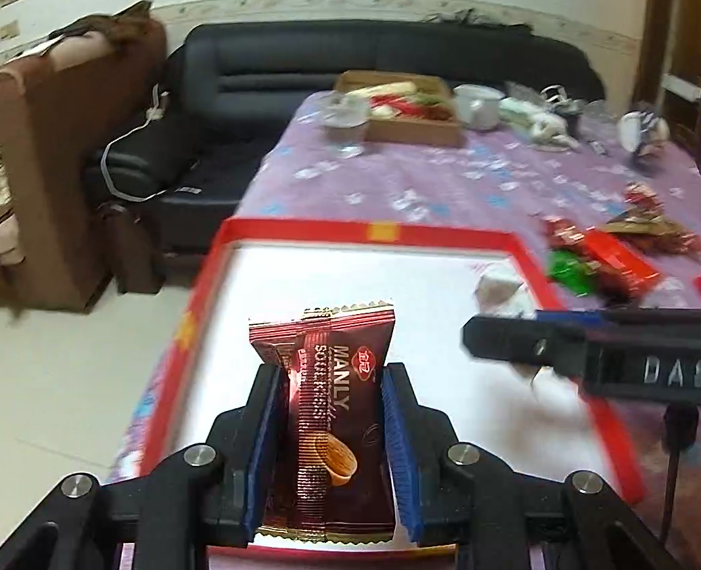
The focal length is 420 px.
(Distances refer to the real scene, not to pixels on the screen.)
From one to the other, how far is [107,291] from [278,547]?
152.0 cm

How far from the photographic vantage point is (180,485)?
6.5 centimetres

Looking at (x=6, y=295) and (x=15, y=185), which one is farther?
(x=6, y=295)

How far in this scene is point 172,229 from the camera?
1.225m

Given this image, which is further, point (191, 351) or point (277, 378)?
point (191, 351)

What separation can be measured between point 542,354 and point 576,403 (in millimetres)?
144

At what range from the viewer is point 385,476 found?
10.1 centimetres

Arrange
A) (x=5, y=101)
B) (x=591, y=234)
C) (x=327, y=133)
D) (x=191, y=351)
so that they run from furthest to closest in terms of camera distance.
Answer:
1. (x=5, y=101)
2. (x=327, y=133)
3. (x=591, y=234)
4. (x=191, y=351)

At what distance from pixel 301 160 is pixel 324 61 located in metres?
1.163

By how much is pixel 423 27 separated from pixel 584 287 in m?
1.516

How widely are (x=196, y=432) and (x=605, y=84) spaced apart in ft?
7.392

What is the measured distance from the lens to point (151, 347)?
1226mm

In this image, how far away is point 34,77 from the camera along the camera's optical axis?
2.602 ft

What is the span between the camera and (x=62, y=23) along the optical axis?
1.423 metres

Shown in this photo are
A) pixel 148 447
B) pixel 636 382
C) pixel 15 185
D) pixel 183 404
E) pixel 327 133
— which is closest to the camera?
pixel 636 382

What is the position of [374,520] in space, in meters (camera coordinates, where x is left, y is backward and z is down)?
(-0.007, -0.096, 0.061)

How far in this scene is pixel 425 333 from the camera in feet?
0.952

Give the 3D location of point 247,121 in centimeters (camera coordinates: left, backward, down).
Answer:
(38.0, -144.6, -61.0)

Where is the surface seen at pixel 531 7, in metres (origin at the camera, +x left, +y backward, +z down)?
(-0.849, -1.468, -1.251)

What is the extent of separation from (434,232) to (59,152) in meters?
1.200

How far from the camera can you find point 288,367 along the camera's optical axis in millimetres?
114

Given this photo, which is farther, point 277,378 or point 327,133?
point 327,133

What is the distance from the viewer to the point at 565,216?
445mm
